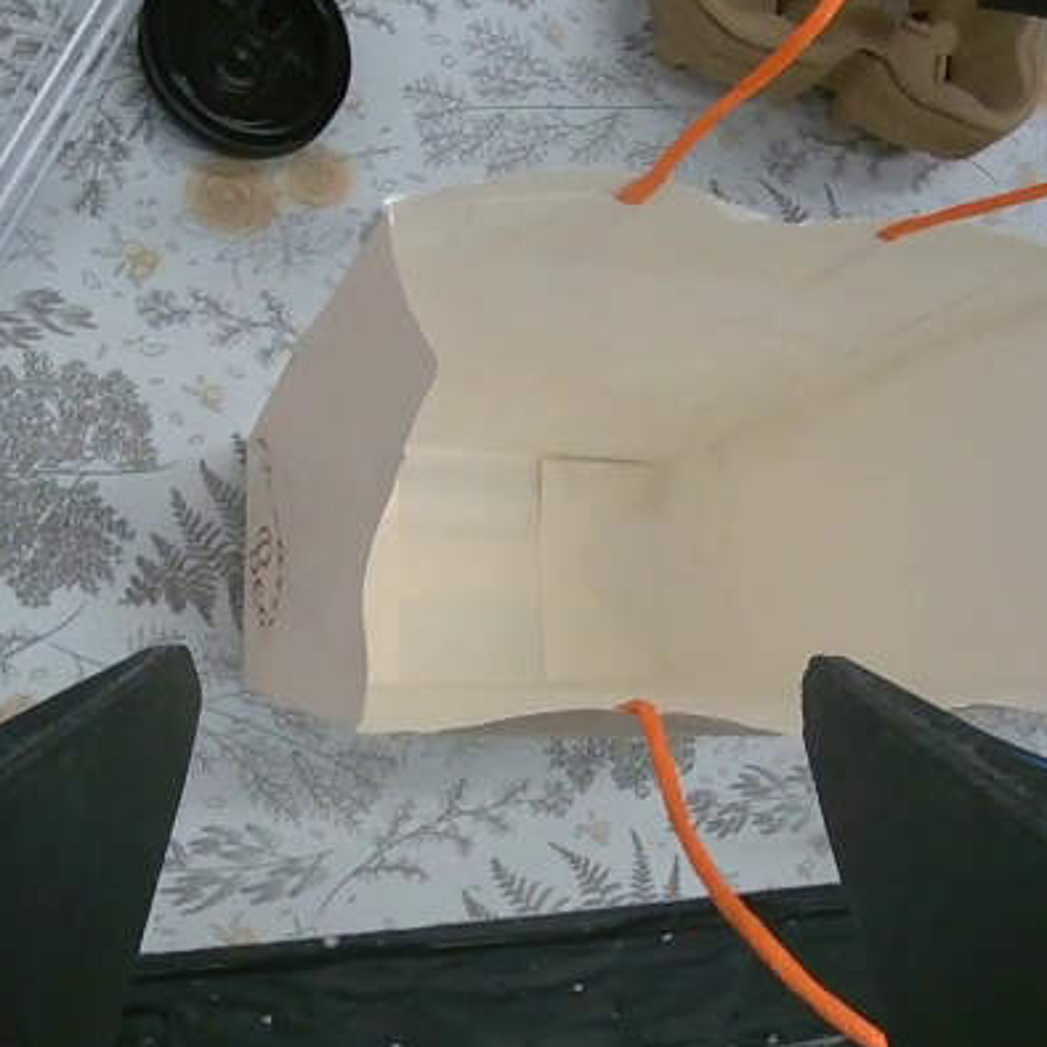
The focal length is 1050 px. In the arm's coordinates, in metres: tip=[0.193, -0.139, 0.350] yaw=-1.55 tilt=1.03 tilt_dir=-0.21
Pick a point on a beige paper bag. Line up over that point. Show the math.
Beige paper bag: pixel (593, 453)
Spot straight below the gripper: (344, 677)
Error right in the image ≈ 0.159 m
Error up in the image ≈ 0.105 m
Image right, in the arm's axes = (cos(yaw), sin(yaw)) = (cos(-1.55), sin(-1.55)) = (0.021, -1.000)
Image up, in the arm's axes = (-sin(yaw), cos(yaw)) = (1.000, 0.021)
Move = error right × image right + error up × image up = 0.159 × (0.021, -1.000) + 0.105 × (1.000, 0.021) = (0.108, -0.157) m
New position = tip + move = (0.193, -0.139) + (0.108, -0.157) = (0.301, -0.296) m
Distance to move = √(0.108² + (-0.157)²) = 0.191 m
Already lined up (within 0.02 m)? 0.191 ≥ 0.02, so no
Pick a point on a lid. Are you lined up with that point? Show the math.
Lid: pixel (240, 27)
Spot straight below the gripper: (344, 677)
Error right in the image ≈ -0.010 m
Error up in the image ≈ 0.282 m
Image right, in the arm's axes = (cos(yaw), sin(yaw)) = (cos(-1.55), sin(-1.55)) = (0.021, -1.000)
Image up, in the arm's axes = (-sin(yaw), cos(yaw)) = (1.000, 0.021)
Move = error right × image right + error up × image up = -0.010 × (0.021, -1.000) + 0.282 × (1.000, 0.021) = (0.282, 0.016) m
New position = tip + move = (0.193, -0.139) + (0.282, 0.016) = (0.475, -0.123) m
Distance to move = √(0.282² + 0.016²) = 0.282 m
Lined up (within 0.02 m)? 0.282 ≥ 0.02, so no
